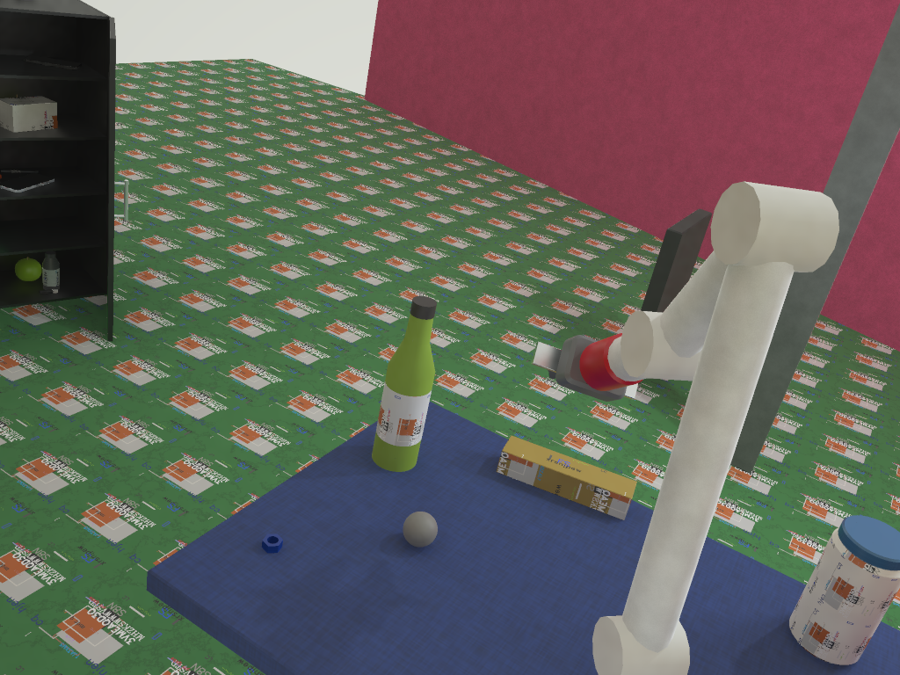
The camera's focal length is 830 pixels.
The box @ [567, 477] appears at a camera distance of 1077 millimetres.
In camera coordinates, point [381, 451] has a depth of 1065 millimetres.
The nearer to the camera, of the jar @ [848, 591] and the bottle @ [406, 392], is the jar.
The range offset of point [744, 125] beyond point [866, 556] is 3077 millimetres.
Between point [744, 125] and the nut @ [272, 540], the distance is 3626 millimetres.
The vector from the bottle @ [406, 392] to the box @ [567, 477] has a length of 243 millimetres.
